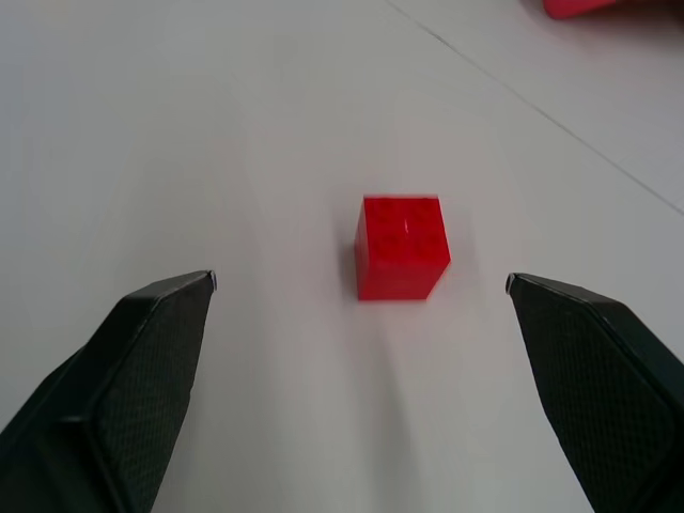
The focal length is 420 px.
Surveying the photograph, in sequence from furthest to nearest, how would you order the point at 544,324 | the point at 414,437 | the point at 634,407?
1. the point at 414,437
2. the point at 544,324
3. the point at 634,407

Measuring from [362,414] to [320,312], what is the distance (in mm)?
46

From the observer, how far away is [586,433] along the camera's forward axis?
0.228ft

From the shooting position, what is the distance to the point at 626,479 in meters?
0.061

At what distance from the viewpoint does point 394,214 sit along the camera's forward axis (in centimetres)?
16.9

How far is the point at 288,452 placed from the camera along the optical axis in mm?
149

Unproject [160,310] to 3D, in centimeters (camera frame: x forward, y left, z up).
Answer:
(7.0, 2.9, -0.9)

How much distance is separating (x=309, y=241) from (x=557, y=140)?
6.76 inches

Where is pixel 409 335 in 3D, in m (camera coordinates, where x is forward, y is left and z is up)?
(0.182, -0.032, -0.034)

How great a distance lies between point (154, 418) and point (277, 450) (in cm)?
9.2

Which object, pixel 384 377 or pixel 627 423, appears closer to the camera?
pixel 627 423

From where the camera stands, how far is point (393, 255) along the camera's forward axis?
6.28 inches

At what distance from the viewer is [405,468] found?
0.152 meters

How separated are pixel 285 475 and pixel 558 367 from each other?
104mm

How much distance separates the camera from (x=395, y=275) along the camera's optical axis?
6.52 inches

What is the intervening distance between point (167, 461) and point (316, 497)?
0.087 metres

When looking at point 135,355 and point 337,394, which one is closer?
point 135,355

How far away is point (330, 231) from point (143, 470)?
151 mm

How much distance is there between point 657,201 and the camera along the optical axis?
0.237 meters

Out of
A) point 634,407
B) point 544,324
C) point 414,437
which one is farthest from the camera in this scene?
point 414,437

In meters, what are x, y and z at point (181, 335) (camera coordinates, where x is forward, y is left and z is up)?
(0.079, 0.029, -0.015)

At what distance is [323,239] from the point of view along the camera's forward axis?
0.203 metres

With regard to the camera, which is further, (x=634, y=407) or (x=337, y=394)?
(x=337, y=394)
